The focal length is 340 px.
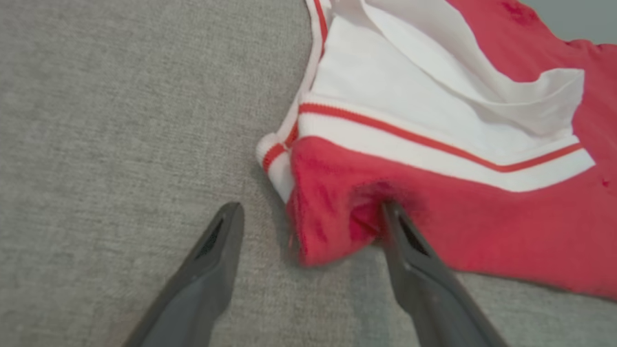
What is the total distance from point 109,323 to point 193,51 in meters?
0.10

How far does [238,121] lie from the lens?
125mm

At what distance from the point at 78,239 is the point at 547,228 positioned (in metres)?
0.17

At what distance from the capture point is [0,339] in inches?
2.93

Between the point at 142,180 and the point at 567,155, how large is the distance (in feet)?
0.61

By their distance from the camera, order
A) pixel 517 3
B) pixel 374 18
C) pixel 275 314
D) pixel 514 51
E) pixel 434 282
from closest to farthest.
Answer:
pixel 434 282 → pixel 275 314 → pixel 374 18 → pixel 514 51 → pixel 517 3

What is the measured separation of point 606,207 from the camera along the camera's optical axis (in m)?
0.15

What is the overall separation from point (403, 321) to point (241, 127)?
0.09m

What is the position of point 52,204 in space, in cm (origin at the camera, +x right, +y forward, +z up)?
(-6.9, 9.2, -0.9)

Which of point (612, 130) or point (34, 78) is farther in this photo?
point (612, 130)

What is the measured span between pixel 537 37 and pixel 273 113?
247 millimetres

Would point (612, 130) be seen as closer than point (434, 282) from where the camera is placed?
No

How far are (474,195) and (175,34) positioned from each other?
0.423 feet

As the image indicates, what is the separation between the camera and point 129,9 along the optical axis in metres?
0.14

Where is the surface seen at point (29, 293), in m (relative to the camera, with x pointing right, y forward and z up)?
(-0.068, 0.081, -0.029)

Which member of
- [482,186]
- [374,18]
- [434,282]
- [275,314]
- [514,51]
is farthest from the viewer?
[514,51]

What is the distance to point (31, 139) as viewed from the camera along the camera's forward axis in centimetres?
9.9

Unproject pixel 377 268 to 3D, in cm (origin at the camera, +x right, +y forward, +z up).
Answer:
(2.3, 11.2, -3.2)

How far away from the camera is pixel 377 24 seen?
158mm

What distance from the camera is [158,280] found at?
9.0 cm

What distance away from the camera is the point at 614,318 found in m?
0.14

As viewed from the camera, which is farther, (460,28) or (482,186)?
(460,28)

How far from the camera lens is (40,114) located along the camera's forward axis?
104mm
